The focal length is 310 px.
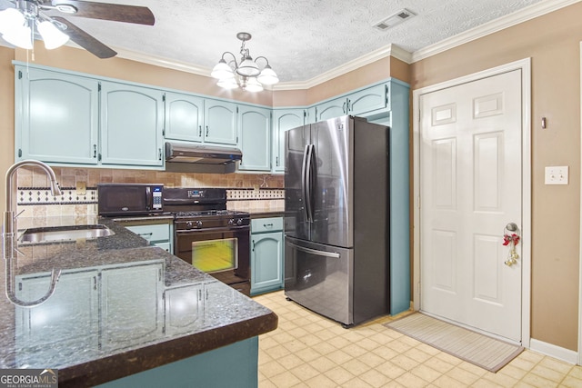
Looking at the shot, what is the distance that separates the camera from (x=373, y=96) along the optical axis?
300 centimetres

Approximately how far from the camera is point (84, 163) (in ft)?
9.03

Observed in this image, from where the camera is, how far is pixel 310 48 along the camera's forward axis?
2914 mm

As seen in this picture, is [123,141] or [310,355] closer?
[310,355]

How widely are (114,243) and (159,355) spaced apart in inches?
40.9

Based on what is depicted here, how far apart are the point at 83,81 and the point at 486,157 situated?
3449 millimetres

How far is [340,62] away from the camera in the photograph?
3.24 metres

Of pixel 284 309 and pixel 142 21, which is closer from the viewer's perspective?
pixel 142 21

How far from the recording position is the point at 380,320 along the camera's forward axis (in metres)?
2.79

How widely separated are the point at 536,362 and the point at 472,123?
177 cm

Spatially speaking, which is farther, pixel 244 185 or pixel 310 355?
pixel 244 185

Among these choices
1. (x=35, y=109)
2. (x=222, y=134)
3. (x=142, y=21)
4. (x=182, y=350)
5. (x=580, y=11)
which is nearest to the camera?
(x=182, y=350)

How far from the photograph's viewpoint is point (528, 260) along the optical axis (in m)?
2.26

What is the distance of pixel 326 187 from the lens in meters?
2.79

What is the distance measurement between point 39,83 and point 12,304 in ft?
8.95

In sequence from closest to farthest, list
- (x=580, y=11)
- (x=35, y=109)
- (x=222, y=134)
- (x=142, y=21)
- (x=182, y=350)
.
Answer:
(x=182, y=350), (x=142, y=21), (x=580, y=11), (x=35, y=109), (x=222, y=134)

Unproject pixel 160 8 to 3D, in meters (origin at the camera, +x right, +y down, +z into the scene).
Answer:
(-0.93, -1.32, 2.24)

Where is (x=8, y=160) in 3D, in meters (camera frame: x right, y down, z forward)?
(-2.40, -0.29, 2.67)

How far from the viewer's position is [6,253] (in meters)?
1.17

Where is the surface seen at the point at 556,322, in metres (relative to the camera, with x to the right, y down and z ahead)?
(1.80, 0.87, 2.13)

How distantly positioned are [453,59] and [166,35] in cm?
246

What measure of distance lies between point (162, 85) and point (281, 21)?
4.75 feet

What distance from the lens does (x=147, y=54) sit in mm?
3029
